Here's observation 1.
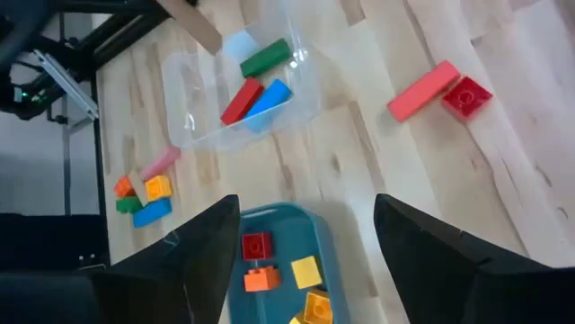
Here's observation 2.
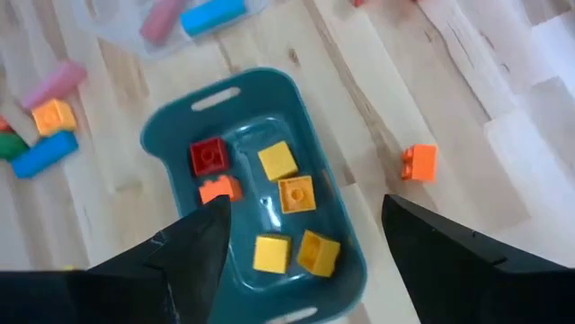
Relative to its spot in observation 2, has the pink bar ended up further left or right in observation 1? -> right
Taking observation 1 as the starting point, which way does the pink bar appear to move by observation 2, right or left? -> left
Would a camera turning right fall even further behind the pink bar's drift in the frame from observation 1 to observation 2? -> yes
